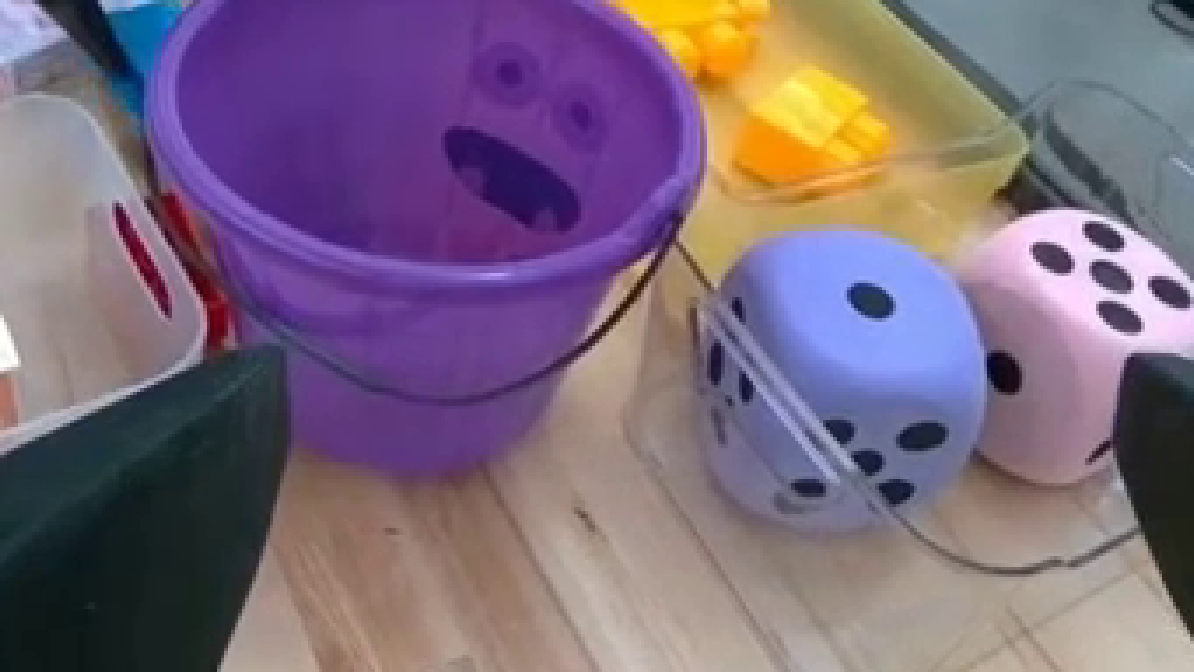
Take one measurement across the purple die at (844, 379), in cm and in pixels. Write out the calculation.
Real span ≈ 9.4 cm
Edges: (698, 379), (982, 379)
Apparent span = 982 - 698 = 284 px
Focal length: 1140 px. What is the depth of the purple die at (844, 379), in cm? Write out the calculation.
Depth = focal length · real span / apparent span = 1140 · 9.4 / 284 = 37.7 cm
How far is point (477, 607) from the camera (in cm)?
36.8
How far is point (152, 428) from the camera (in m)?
0.085
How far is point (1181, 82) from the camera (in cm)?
259.2
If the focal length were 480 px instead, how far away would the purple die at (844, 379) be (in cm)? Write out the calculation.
Depth = focal length · real span / apparent span = 480 · 9.4 / 284 = 15.9 cm
